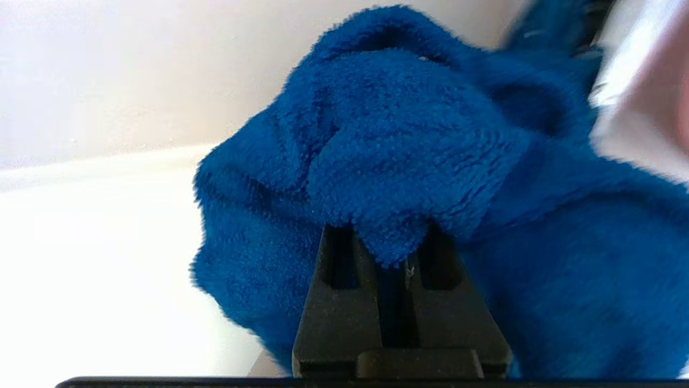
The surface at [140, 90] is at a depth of 7.5 in.
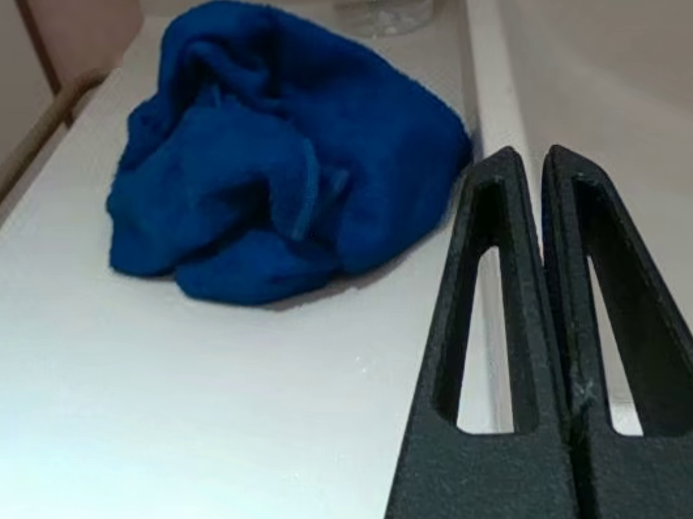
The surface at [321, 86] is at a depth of 14.2 in.
